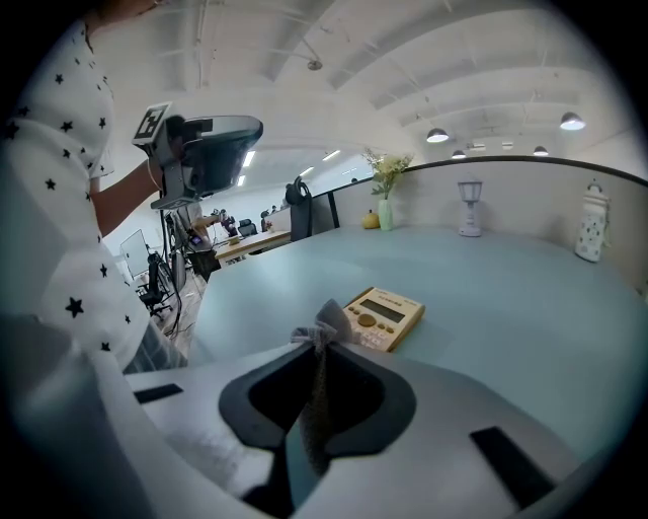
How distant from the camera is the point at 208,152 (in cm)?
14.4

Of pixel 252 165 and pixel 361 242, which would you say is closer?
pixel 361 242

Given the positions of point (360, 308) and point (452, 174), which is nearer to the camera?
point (360, 308)

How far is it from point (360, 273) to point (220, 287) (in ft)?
1.31

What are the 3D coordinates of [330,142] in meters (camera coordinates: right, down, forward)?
(0.099, -2.468, 2.621)

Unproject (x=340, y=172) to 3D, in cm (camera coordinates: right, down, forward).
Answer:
(52.2, -316.0, 482.7)

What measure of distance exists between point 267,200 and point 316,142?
284.8 cm

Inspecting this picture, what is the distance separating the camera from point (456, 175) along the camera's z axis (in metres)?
0.40

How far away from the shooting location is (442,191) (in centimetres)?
45.8

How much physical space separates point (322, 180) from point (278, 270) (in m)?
5.40

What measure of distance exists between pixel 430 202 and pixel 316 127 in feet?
10.10

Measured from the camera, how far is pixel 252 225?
378.9 centimetres

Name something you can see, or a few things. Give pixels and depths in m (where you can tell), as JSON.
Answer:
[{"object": "calculator", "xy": [385, 316], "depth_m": 0.154}, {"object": "white jar", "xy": [590, 235]}, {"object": "glass ornament", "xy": [469, 216]}, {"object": "small grey cloth", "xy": [323, 346]}]

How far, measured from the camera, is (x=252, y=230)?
3.79 metres

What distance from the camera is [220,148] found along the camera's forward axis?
0.15m

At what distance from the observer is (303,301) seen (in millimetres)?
249

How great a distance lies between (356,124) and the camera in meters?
2.80

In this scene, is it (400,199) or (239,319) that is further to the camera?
(400,199)
